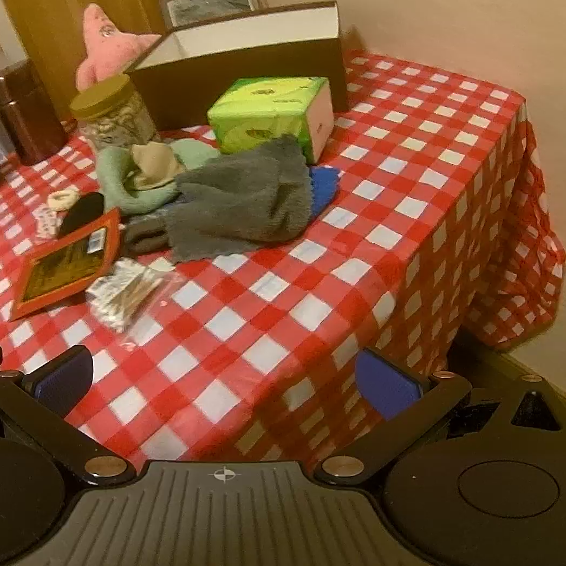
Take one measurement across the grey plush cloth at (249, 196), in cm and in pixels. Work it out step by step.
Actual size ≈ 16.6 cm
Edges: (166, 216), (310, 183)
Size in the image = sqrt((310 - 166)^2 + (216 - 183)^2) = 148 px
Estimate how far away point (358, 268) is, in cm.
35.3
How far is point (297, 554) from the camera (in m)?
0.04
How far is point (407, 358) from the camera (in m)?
0.45
